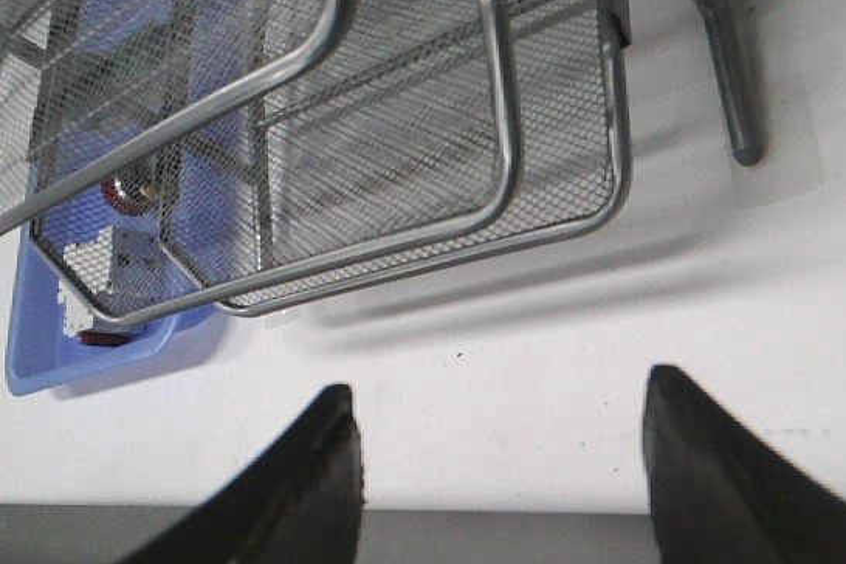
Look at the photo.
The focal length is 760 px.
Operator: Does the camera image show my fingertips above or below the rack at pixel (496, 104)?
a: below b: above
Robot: a
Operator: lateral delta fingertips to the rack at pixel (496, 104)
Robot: Left: 0.1 inches.
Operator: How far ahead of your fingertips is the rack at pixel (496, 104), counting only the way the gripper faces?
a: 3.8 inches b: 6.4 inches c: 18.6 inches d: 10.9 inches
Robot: a
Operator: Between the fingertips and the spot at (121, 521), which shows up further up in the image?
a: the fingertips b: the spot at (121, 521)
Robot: a
